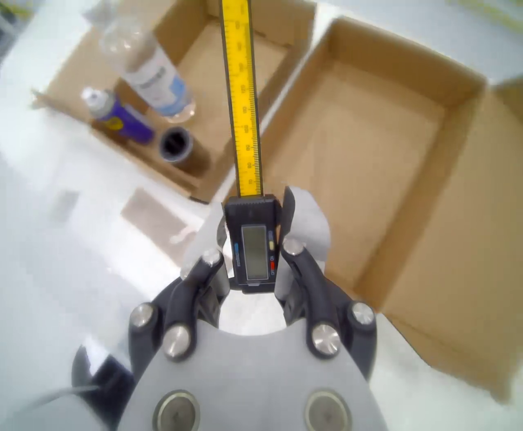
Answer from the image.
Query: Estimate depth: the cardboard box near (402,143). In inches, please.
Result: 10.9 inches
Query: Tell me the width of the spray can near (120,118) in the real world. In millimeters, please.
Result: 42 millimeters
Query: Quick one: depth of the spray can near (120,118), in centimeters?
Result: 27.2 centimeters
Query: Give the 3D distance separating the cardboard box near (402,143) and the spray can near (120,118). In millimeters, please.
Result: 409 millimeters
